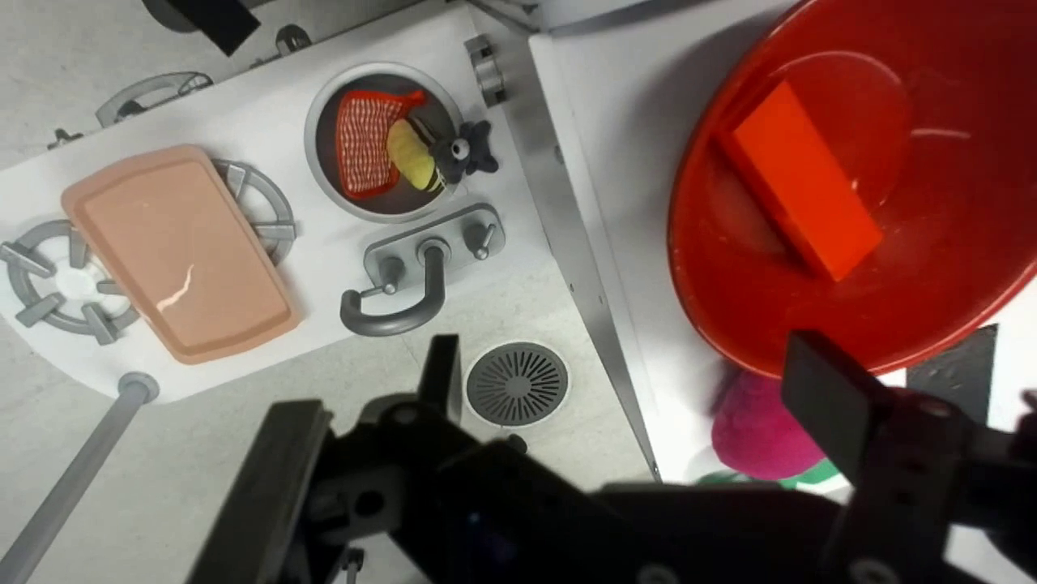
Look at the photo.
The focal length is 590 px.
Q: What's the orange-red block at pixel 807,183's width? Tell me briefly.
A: It's about 3.0 centimetres across.
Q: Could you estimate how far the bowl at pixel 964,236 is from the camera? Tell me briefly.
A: I'd estimate 25.2 centimetres.
